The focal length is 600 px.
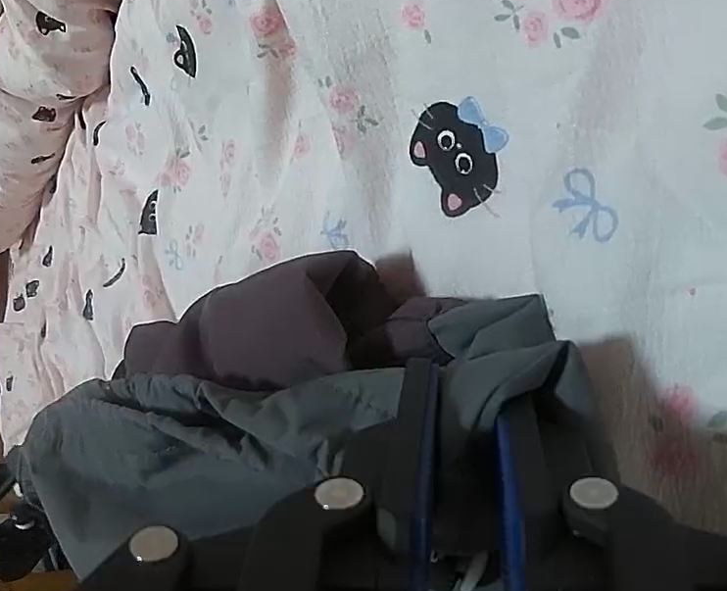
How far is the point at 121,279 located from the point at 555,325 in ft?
1.329

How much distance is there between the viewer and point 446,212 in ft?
0.552

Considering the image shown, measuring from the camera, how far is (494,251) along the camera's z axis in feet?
0.504

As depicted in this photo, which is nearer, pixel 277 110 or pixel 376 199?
pixel 376 199

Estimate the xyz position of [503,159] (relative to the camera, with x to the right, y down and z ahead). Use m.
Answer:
(0.035, -0.035, 0.148)

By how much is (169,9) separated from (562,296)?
256mm

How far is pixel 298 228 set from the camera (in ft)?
0.766

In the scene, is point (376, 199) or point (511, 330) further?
point (376, 199)

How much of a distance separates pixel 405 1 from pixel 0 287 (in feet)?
4.697

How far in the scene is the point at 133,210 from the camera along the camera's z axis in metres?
0.437

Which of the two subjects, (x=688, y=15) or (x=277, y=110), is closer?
(x=688, y=15)

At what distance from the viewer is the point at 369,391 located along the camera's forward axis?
14.5 centimetres

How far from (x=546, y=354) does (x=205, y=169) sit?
0.250m

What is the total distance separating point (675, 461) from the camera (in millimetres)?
114

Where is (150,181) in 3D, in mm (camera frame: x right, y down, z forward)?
(-161, -80, 425)

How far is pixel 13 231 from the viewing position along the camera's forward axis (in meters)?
0.842

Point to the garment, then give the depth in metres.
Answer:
[283,406], 0.153 metres

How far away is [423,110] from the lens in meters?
0.168
